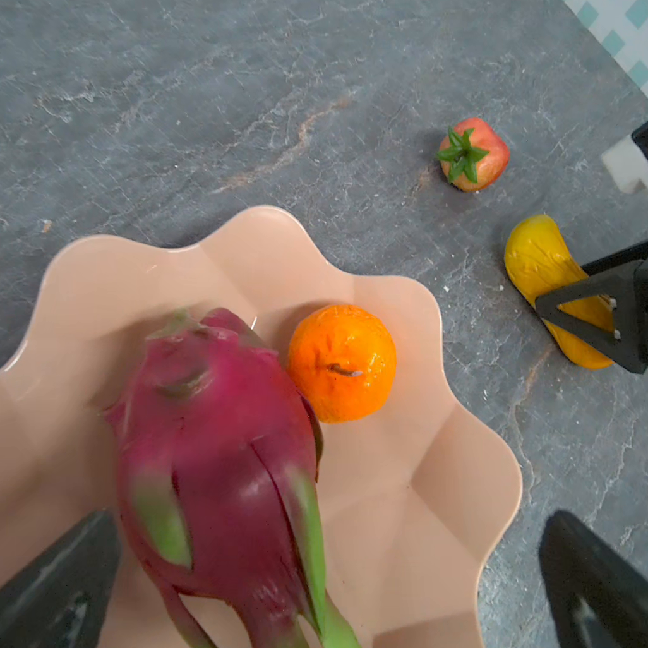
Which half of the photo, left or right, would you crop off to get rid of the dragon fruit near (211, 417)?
left
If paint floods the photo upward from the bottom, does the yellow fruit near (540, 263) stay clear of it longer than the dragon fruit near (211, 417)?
yes
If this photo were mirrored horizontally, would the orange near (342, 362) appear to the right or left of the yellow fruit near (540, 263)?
right
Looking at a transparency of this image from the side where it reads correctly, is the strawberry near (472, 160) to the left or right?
right
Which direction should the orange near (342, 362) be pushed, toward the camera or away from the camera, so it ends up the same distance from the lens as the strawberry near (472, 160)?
away from the camera
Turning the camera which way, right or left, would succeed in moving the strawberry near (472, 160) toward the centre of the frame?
right
